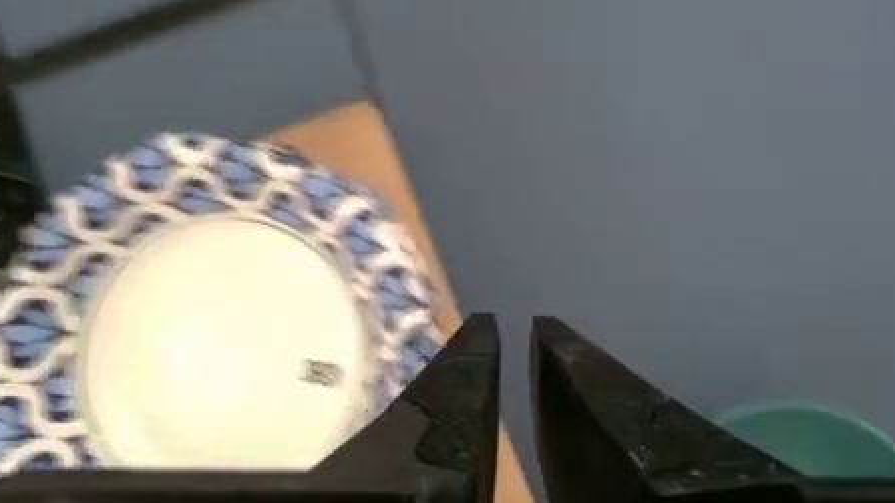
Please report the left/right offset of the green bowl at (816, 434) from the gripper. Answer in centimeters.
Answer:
Right 18.5cm
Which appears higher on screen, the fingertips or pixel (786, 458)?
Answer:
The fingertips
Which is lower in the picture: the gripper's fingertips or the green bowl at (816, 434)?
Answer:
The green bowl at (816, 434)
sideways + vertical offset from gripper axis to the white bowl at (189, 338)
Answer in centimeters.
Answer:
Left 13.0cm, down 9.0cm
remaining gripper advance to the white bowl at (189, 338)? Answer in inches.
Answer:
6.1in
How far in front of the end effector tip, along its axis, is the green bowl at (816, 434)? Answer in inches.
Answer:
7.4in
